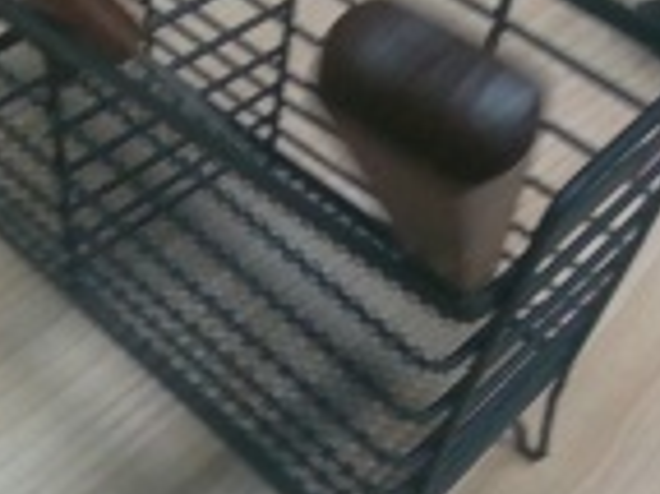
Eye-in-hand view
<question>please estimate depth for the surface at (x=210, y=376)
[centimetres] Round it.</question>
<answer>I'd estimate 28 centimetres.</answer>
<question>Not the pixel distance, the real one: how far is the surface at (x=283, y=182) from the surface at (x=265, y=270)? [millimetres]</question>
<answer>Around 152 millimetres.</answer>
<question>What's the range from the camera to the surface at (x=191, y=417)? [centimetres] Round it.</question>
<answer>Maybe 27 centimetres.</answer>
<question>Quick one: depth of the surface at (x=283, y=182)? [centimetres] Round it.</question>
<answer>The depth is 16 centimetres.</answer>
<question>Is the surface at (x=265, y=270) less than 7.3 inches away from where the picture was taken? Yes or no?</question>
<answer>no</answer>
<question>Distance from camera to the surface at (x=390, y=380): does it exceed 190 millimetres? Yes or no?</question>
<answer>yes</answer>
